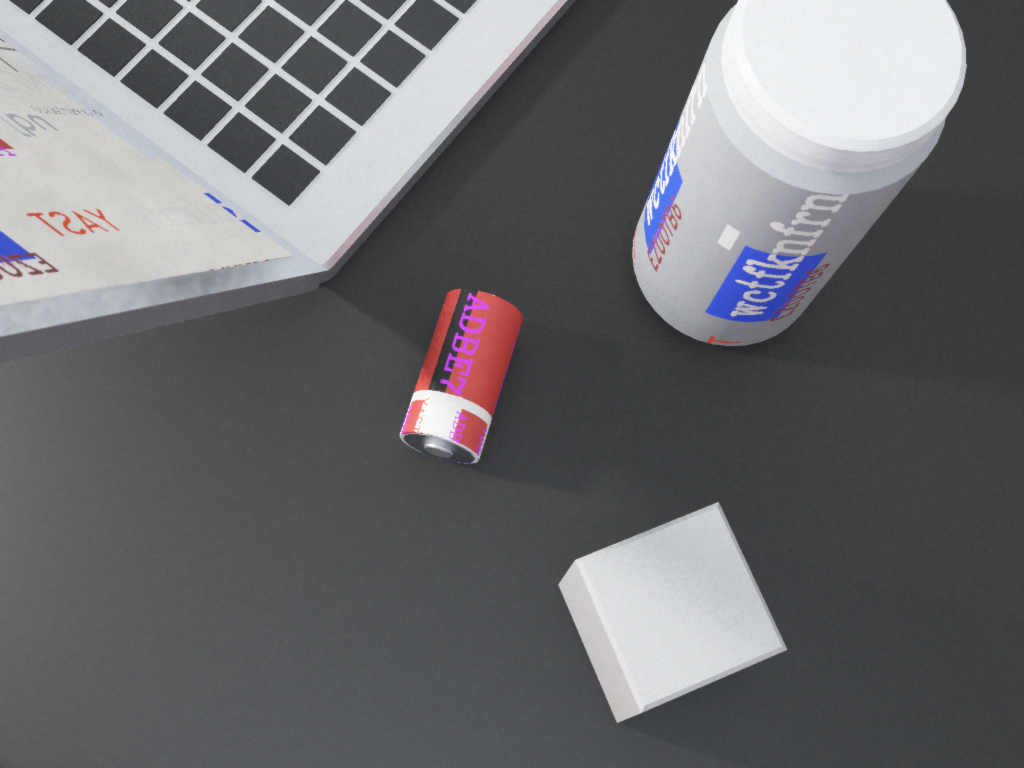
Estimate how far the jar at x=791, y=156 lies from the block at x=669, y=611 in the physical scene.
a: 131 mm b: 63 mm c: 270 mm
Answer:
a
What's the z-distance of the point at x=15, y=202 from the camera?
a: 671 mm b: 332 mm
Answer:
b
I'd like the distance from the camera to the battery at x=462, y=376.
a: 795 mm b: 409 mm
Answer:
b
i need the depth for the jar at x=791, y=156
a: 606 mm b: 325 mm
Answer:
b
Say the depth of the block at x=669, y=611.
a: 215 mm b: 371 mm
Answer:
b
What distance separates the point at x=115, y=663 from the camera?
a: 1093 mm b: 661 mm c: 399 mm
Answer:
c
